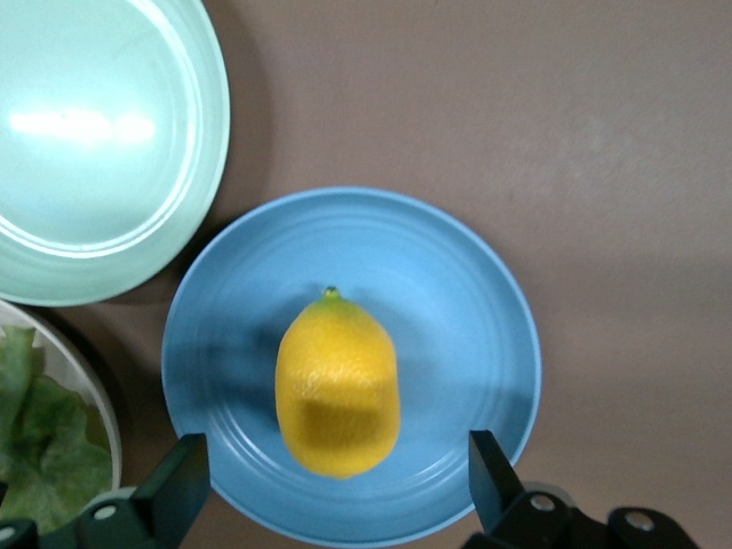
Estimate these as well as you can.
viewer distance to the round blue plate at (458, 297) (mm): 236
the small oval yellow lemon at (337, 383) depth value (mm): 191
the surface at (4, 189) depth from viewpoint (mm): 242
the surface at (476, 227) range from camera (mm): 241
